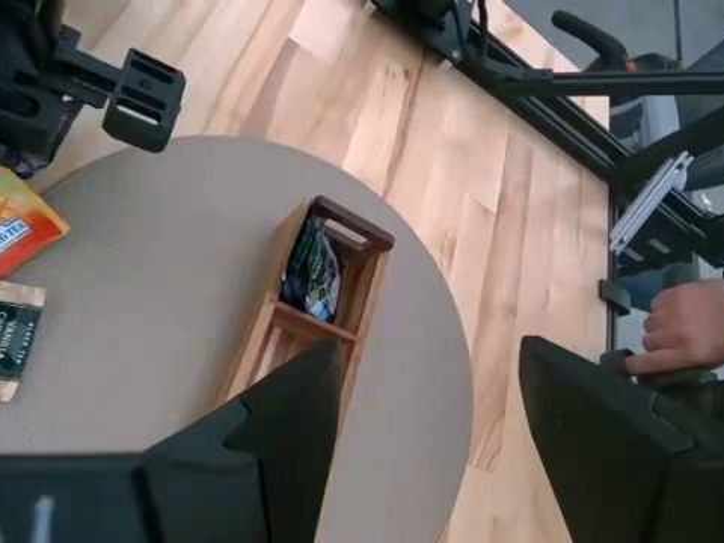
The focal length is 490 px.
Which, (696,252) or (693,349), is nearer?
(693,349)

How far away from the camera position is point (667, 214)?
27.99 inches

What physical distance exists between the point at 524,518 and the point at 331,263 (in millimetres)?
296

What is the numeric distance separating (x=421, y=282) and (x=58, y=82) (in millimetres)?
310

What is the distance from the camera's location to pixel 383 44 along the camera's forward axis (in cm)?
53.2

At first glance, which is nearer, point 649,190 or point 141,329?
point 141,329

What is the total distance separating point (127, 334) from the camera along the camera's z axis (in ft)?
1.061

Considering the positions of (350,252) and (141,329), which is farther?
(350,252)

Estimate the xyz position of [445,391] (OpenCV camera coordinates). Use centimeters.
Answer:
(7.6, 10.8, 43.4)

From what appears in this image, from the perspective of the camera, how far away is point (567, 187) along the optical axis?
63.0 cm

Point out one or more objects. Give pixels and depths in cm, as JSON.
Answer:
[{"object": "long wooden tray", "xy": [309, 326], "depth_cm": 34.8}]

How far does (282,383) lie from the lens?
0.265 ft

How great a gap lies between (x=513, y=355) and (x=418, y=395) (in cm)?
12.9

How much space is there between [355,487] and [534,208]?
0.386 m

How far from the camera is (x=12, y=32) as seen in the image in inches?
8.86

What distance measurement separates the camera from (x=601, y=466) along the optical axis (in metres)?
0.072

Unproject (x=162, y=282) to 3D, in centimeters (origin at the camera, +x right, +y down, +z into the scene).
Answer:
(-13.7, 0.8, 34.4)

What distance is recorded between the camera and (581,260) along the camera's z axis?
23.58 inches
